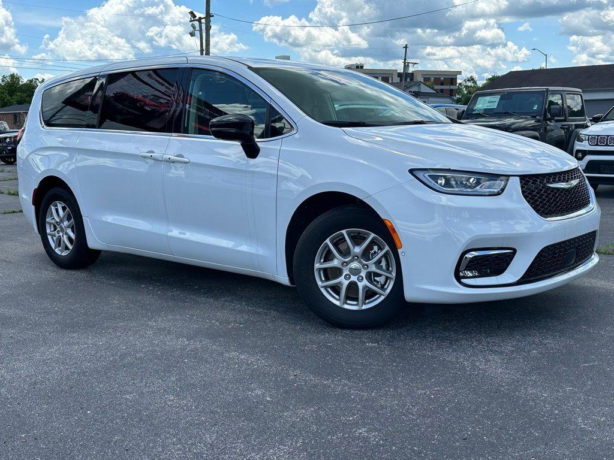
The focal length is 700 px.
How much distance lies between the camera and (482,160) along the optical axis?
4.01 m

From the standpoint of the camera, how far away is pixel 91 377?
3695 millimetres

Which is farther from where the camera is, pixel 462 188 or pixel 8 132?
pixel 8 132

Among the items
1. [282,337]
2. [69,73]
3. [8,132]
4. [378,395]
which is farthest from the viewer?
[8,132]

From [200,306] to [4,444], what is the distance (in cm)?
218

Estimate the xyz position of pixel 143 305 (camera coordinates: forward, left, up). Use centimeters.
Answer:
(514, 121, -55)

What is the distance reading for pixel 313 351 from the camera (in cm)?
405

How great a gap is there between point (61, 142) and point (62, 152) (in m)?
0.09

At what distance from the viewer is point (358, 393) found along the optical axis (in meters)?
3.43

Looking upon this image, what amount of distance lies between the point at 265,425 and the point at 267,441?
5.8 inches

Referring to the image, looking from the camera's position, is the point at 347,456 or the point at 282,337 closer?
the point at 347,456

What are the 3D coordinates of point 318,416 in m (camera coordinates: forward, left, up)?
(3.19, -0.05, -0.85)

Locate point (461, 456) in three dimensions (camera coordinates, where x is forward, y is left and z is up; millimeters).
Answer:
(2789, -618, -906)

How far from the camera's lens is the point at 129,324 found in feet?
15.2

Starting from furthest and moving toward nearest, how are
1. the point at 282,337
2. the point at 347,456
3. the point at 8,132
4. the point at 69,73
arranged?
the point at 8,132 → the point at 69,73 → the point at 282,337 → the point at 347,456

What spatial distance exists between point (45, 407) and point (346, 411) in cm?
144

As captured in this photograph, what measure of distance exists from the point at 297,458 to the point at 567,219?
2368 mm

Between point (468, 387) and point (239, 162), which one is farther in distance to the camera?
point (239, 162)

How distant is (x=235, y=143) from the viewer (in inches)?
187

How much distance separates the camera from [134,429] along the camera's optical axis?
10.1 ft

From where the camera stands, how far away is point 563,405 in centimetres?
324

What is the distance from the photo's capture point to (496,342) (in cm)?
414

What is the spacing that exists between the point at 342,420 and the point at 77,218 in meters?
3.75
